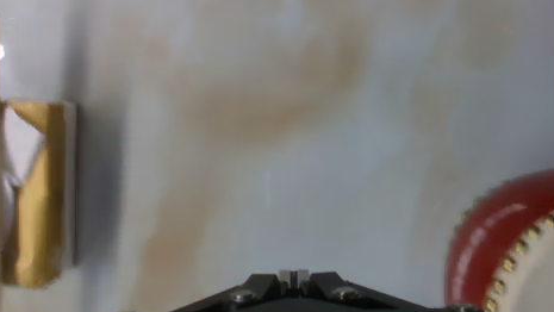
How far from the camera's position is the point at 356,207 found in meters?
0.43

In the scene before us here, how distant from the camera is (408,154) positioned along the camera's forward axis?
42.3 centimetres

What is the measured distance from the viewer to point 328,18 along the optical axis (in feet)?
1.36

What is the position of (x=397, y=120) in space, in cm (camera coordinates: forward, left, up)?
(42.0, -9.5, 2.8)

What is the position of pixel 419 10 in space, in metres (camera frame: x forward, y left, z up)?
(0.411, -0.111, 0.114)

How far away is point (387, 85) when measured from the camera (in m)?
0.42

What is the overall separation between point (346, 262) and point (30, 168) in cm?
24.3

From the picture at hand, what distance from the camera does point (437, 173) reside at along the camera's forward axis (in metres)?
0.42

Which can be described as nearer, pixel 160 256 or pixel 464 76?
pixel 464 76

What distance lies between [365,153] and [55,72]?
0.823 ft

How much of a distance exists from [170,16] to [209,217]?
16.1 cm

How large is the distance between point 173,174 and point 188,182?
0.01m

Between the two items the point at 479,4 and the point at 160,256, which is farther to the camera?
the point at 160,256

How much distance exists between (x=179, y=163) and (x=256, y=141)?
0.06m

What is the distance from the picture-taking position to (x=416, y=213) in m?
0.43

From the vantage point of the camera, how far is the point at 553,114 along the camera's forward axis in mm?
414

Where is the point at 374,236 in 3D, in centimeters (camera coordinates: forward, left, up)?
(43.1, -7.8, -6.4)

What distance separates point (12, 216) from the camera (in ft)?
1.25

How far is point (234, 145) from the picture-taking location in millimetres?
429

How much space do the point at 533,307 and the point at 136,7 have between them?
1.139ft
